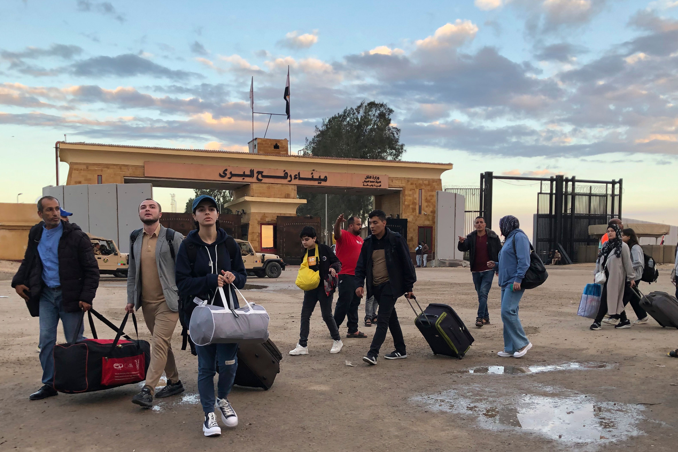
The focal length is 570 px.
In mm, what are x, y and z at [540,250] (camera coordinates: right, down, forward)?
(12549, 1548, 35844)

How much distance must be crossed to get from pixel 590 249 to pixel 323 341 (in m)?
32.4

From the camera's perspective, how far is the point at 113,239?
95.9 ft

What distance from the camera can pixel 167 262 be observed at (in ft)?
16.0

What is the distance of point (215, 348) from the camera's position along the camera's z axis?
422cm

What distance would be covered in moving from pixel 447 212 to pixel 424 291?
22.5m

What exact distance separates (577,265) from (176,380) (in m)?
33.0

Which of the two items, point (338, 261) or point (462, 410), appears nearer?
point (462, 410)

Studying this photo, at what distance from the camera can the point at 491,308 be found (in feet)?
39.5

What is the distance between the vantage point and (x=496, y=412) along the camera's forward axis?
4.68m

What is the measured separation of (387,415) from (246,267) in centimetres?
1774

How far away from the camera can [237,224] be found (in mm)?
34500

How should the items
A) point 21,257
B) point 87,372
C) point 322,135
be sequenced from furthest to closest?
point 322,135 > point 21,257 > point 87,372

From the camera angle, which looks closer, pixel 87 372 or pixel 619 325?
pixel 87 372

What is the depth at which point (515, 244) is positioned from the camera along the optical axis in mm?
7008

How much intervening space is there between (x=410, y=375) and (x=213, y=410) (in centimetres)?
244

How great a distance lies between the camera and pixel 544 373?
6016mm

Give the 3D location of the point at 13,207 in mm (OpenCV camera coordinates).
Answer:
(-16478, -960, 29125)

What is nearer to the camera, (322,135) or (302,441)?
(302,441)

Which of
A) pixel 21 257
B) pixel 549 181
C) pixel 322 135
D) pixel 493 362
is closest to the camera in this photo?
pixel 493 362

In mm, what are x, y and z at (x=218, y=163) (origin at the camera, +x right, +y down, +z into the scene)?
(-7265, -3760, 34625)

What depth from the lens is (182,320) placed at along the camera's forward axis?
449 centimetres

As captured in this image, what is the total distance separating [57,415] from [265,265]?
1777 cm
